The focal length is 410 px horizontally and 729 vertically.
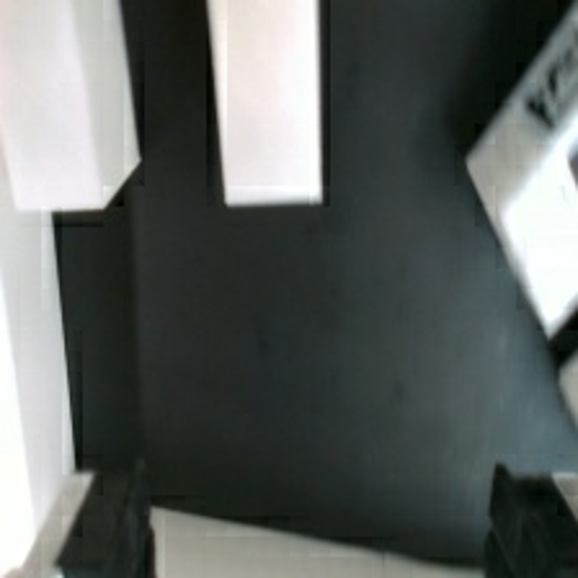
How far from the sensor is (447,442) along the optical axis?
18.2 cm

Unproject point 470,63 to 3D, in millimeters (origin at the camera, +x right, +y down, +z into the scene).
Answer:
(63, -44, 145)

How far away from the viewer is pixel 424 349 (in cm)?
17.2

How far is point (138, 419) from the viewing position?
188 mm

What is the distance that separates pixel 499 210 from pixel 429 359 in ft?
0.180

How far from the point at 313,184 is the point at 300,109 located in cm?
1.4

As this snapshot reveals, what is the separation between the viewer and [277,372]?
0.587 ft

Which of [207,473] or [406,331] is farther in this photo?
[207,473]

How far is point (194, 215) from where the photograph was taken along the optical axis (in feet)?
0.538

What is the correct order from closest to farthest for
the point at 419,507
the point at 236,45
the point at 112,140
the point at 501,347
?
1. the point at 236,45
2. the point at 112,140
3. the point at 501,347
4. the point at 419,507

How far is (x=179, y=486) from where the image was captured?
7.72 inches

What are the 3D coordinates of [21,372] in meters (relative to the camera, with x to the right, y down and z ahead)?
(-0.102, 0.019, 0.154)

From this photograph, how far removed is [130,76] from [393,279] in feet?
0.363

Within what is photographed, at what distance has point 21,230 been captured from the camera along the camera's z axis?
150 millimetres

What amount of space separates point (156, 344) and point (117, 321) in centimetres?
1.7

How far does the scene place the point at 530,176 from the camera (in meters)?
0.123

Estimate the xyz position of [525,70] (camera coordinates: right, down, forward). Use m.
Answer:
(0.082, -0.042, 0.144)

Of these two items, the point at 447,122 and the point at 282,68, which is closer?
the point at 282,68

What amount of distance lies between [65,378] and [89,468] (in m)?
0.029

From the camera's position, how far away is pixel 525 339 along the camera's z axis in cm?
16.8

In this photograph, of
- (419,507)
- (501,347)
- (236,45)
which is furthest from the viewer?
(419,507)

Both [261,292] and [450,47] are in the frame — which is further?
[261,292]
